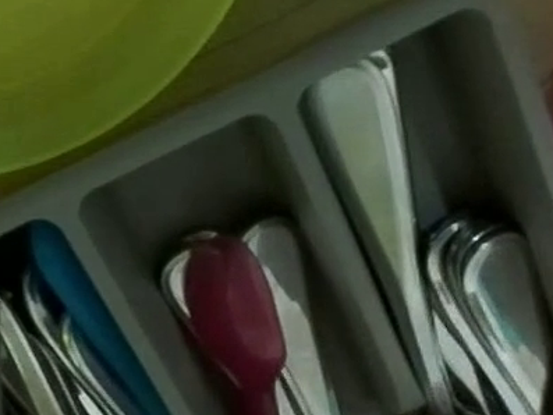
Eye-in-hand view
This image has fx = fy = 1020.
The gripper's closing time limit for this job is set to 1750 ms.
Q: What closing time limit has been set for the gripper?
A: 1750 ms.
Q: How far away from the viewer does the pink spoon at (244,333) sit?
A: around 31.0 centimetres
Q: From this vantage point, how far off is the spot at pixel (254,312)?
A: around 30.8 centimetres
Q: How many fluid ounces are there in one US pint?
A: 16 US fluid ounces.
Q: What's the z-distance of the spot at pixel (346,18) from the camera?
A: around 30.4 centimetres
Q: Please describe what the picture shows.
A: The picture shows a divided tray holding metal cutlery along with a dark pink utensil and a blue one, with part of a round yellow-green object at the upper left.
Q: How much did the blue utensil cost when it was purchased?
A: The price of the blue utensil cannot be determined from the photo.
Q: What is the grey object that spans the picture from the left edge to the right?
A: A compartmented cutlery tray.
